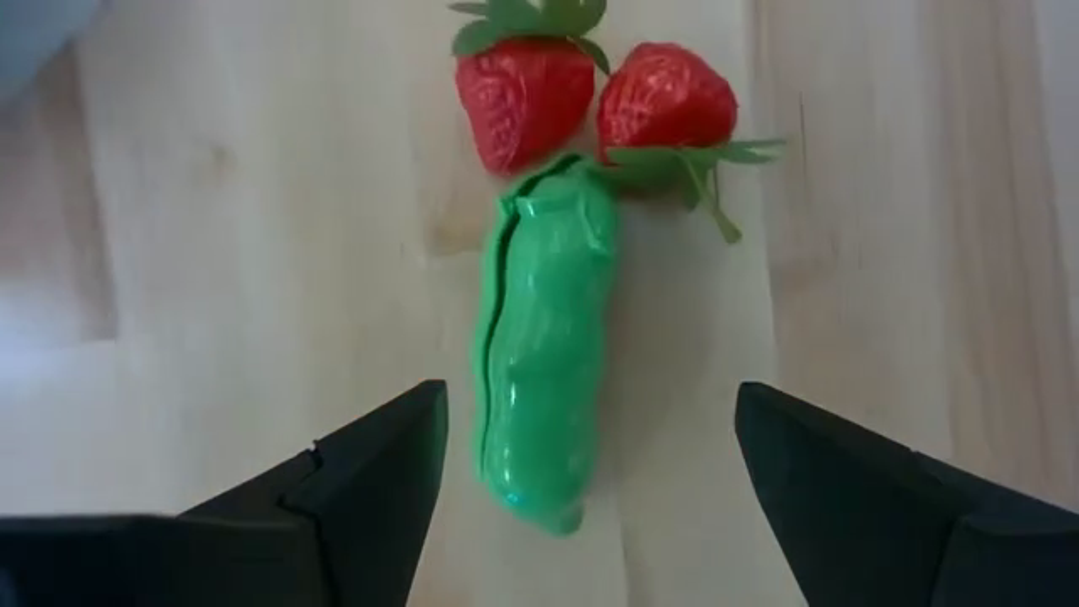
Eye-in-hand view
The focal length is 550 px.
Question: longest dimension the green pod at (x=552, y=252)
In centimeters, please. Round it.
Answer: It's about 9 centimeters long.

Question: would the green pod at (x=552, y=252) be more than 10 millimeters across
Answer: Yes

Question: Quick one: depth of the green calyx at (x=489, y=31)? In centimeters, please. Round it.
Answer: 12 centimeters or so.

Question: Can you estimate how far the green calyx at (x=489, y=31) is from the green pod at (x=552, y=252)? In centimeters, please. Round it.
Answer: 5 centimeters

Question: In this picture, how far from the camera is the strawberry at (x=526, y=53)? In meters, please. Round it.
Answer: 0.12 meters.

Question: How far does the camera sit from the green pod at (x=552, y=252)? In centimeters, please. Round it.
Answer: Approximately 12 centimeters.

